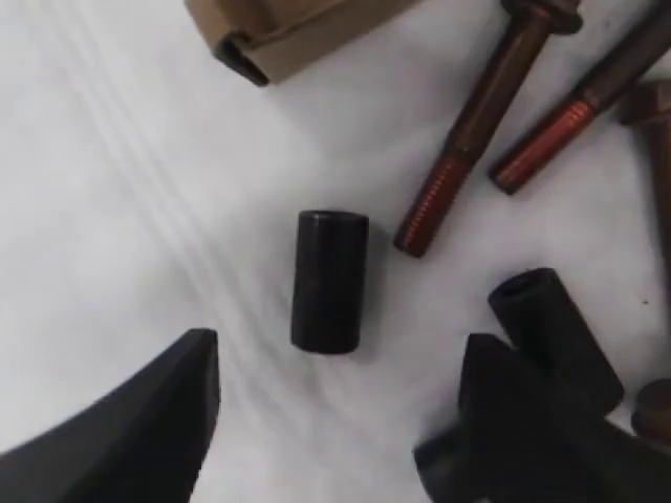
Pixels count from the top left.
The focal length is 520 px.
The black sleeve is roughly 1.8 cm across.
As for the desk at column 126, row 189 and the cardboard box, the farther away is the desk.
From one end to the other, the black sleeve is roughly 3.6 cm.
